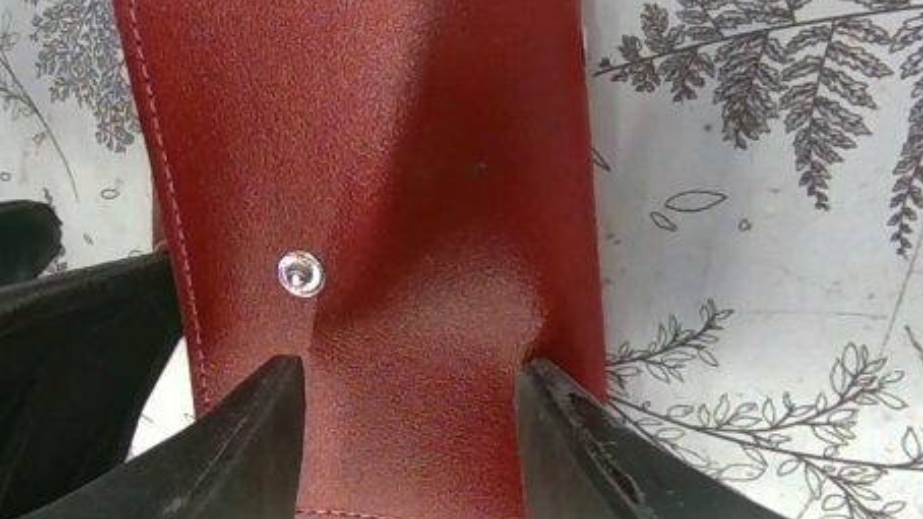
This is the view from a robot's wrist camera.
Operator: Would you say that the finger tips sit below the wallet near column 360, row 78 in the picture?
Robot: yes
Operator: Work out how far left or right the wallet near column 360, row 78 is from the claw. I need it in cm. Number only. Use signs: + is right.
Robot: -0.8
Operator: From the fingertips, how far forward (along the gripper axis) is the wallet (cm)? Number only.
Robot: 2.9
